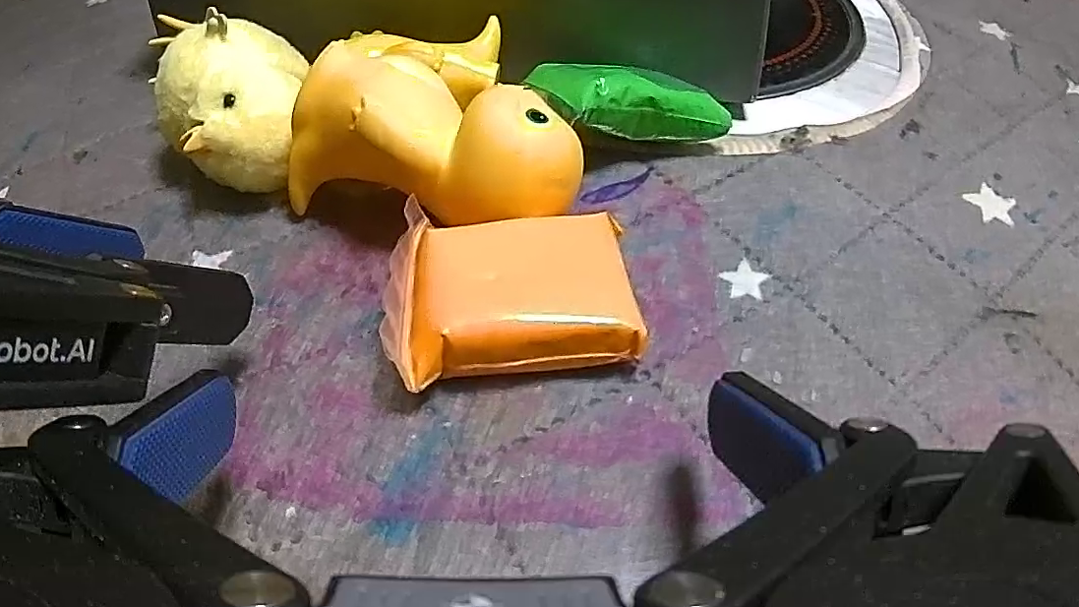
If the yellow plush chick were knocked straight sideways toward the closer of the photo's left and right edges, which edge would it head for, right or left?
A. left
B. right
A.
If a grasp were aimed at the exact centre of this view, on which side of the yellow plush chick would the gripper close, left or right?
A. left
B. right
B.
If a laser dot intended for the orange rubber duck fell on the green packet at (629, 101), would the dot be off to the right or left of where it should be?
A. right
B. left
A.
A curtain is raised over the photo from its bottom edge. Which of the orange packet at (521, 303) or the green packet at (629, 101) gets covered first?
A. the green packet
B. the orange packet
B.
